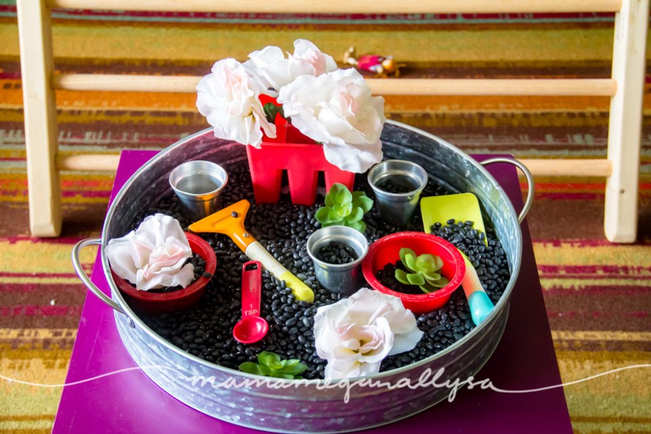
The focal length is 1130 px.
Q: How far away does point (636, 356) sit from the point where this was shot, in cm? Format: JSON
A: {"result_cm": 143.6}
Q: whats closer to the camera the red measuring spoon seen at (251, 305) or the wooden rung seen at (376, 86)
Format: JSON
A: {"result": "red measuring spoon"}
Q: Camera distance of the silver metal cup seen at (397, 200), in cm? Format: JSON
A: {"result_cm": 114.7}
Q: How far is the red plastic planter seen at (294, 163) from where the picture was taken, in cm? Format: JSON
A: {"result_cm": 115.3}
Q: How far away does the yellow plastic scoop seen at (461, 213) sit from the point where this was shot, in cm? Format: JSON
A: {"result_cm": 117.0}
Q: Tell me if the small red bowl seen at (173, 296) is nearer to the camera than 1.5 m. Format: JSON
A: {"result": true}
